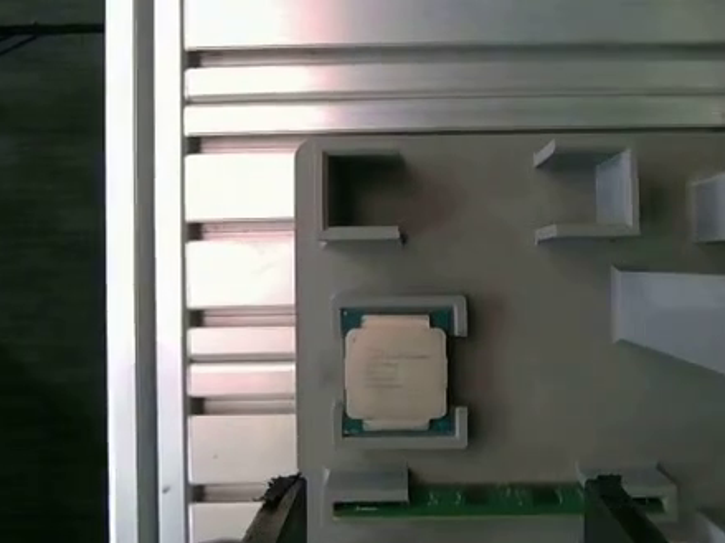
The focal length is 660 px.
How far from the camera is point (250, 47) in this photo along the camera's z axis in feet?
0.990

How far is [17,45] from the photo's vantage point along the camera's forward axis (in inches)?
41.55

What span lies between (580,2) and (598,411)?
0.613ft

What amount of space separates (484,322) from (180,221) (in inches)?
5.73

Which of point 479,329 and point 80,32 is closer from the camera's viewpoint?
point 479,329

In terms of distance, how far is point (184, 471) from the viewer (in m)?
0.307

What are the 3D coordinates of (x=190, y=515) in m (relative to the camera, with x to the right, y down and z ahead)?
(-0.078, 0.111, 0.308)

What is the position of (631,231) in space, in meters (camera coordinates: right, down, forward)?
(0.104, -0.015, 0.247)

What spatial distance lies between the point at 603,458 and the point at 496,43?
19.3cm

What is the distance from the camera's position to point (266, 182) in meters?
0.303

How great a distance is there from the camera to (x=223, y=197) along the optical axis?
0.998 ft

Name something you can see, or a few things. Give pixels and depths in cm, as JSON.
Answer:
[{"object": "green memory stick", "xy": [473, 502], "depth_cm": 27.5}]

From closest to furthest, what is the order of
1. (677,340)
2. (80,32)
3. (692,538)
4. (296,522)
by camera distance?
(296,522)
(677,340)
(692,538)
(80,32)

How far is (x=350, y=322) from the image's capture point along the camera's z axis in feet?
0.925

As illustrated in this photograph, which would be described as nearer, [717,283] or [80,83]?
[717,283]

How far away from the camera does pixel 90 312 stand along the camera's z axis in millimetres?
1162

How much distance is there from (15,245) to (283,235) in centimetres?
103.8

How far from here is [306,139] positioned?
30.2cm
